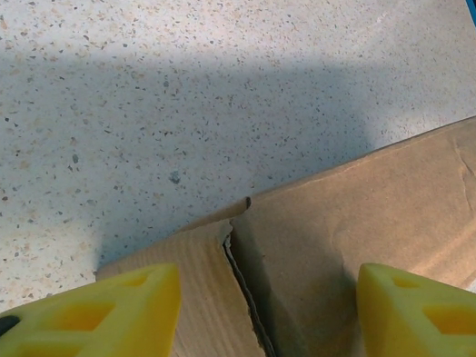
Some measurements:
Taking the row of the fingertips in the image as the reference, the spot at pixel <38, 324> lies below it.
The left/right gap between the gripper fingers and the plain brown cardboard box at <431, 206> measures 6.2 cm to the right.
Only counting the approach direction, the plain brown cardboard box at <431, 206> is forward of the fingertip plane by 4.3 cm.
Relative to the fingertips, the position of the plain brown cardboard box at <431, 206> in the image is higher.
